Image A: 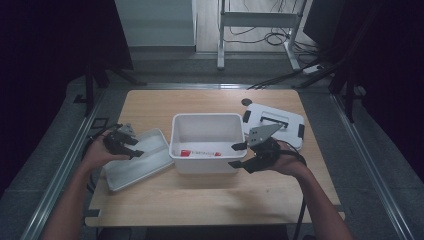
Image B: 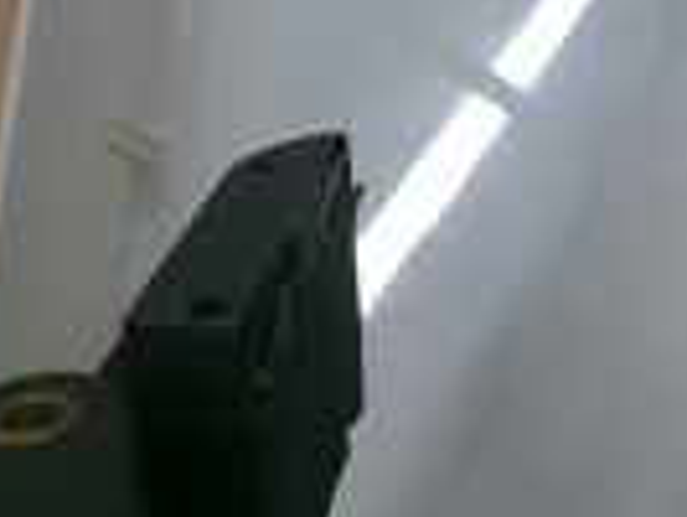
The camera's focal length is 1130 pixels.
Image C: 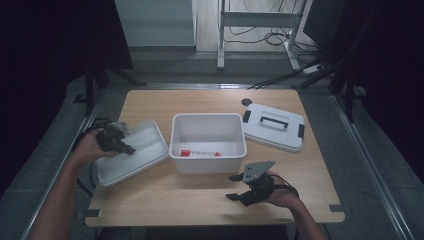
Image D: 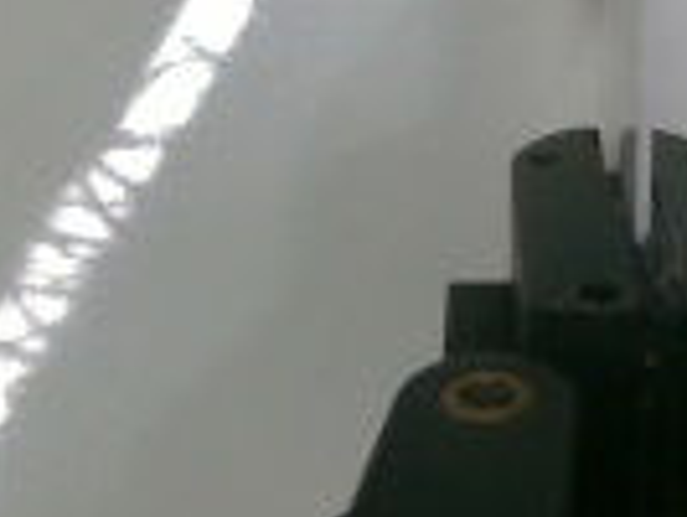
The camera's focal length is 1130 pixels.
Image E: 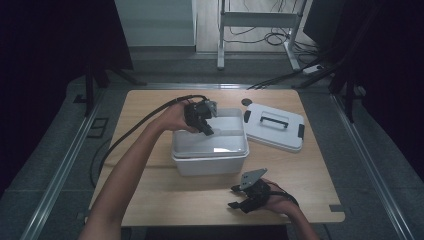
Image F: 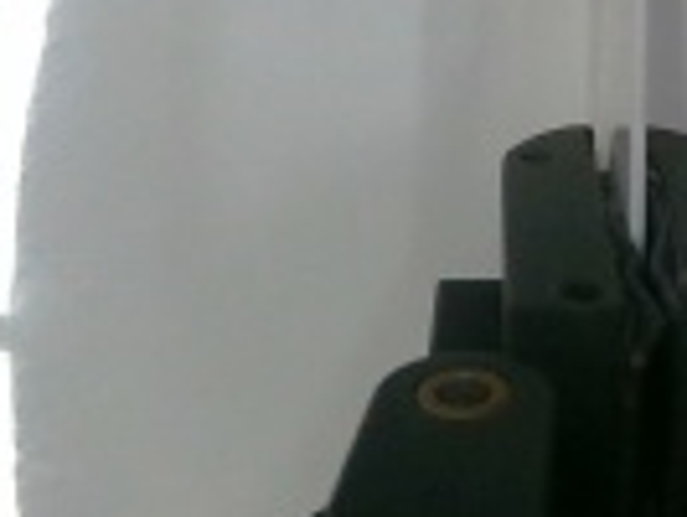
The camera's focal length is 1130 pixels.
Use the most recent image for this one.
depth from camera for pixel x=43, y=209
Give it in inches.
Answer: Around 7.3 inches
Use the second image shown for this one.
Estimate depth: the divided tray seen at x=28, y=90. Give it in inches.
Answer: Around 5.4 inches
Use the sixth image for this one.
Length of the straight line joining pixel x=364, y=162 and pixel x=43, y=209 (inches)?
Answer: Around 2.0 inches
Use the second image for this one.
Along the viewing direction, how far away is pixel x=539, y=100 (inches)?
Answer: Around 6.0 inches
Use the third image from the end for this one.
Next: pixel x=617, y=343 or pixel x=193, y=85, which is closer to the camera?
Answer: Pixel x=617, y=343
